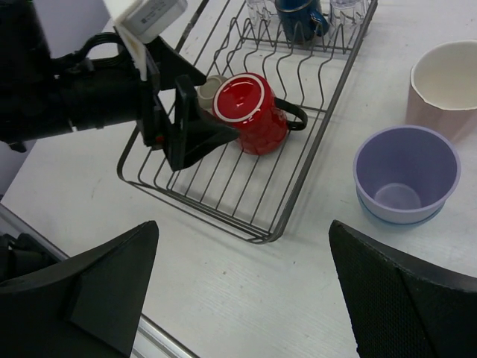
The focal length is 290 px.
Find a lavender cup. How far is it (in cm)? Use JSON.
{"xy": [406, 169], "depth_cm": 30.6}
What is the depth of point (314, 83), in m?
0.46
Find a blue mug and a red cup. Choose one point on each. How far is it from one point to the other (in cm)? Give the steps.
Blue mug: at (302, 19), depth ≈ 42.7 cm
Red cup: at (246, 104), depth ≈ 36.3 cm
Offset across the image ≈ 16.5 cm
Depth offset = 42.7 - 36.3 = 6.4 cm
Distance = sqrt(offset across the image^2 + depth offset^2) = sqrt(16.5^2 + 6.4^2) = 17.7 cm
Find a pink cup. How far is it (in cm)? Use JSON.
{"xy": [443, 89], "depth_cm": 31.2}
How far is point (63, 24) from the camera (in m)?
0.69
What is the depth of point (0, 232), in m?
0.62
